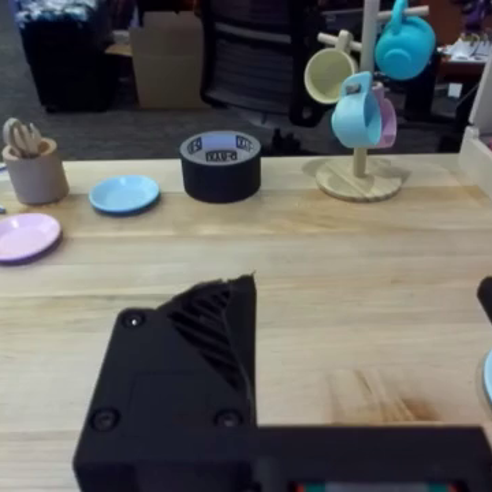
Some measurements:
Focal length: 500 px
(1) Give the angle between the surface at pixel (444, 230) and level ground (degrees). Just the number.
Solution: 0
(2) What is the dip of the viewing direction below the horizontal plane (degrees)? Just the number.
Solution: 36
